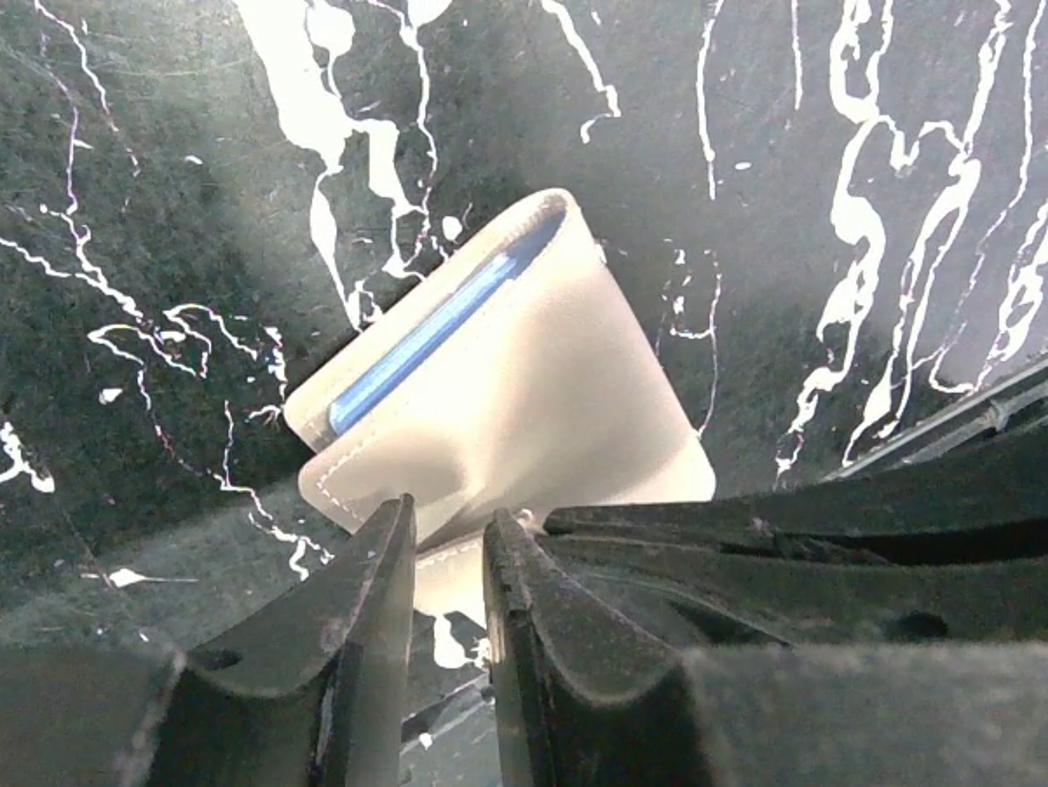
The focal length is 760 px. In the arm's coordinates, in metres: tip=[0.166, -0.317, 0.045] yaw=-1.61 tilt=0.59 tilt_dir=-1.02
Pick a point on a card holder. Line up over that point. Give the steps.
Card holder: pixel (532, 419)
Spot straight below the gripper: (432, 502)
Gap right in the picture ≈ 0.023 m
Gap up in the picture ≈ 0.014 m
Picture right, in the arm's axes = (cos(yaw), sin(yaw)) = (cos(-1.61), sin(-1.61)) = (-0.039, -0.999)
Picture up, in the arm's axes = (-sin(yaw), cos(yaw)) = (0.999, -0.039)
Move = gap right × picture right + gap up × picture up = 0.023 × (-0.039, -0.999) + 0.014 × (0.999, -0.039) = (0.013, -0.024) m
Target = tip + move = (0.166, -0.317) + (0.013, -0.024) = (0.179, -0.341) m
Distance to move = √(0.013² + (-0.024)²) = 0.027 m
Already lined up (within 0.02 m)? 0.027 ≥ 0.02, so no
